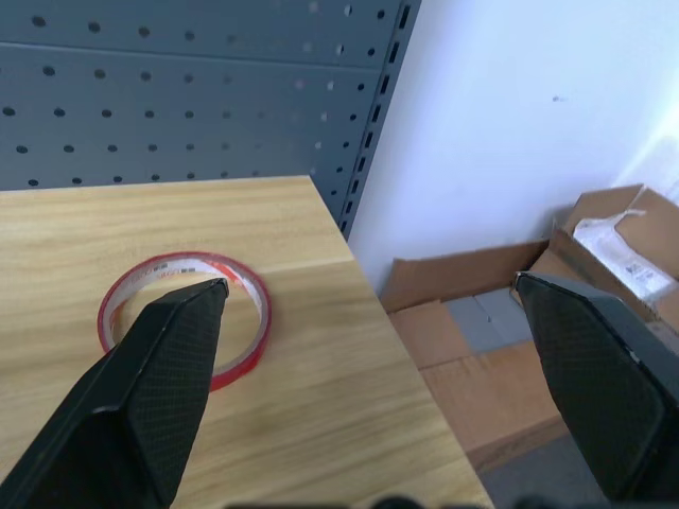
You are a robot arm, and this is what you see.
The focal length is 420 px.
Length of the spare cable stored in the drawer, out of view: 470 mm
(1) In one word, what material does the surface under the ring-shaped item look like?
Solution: Wood
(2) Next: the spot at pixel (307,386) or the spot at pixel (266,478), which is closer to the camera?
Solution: The spot at pixel (266,478).
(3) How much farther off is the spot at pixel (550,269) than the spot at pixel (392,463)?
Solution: The spot at pixel (550,269) is farther by 66.6 centimetres.
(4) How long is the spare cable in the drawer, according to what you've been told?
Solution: 470 mm
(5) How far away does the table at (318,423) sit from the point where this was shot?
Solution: The camera is 20.7 centimetres from the table at (318,423).
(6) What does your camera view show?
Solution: A roll of red tape lies on a wooden tabletop between two dark gripper fingers, with cardboard boxes off to the right.
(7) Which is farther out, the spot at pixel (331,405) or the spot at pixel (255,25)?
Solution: the spot at pixel (255,25)
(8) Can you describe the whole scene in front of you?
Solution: My two dark gripper fingers reach in over a light wooden tabletop, where a red ring of tape lies flat near the left finger. Behind the tabletop is a grey perforated metal panel next to a pale wall. Beyond the right edge, open cardboard boxes sit lower down, one with a white label on it.
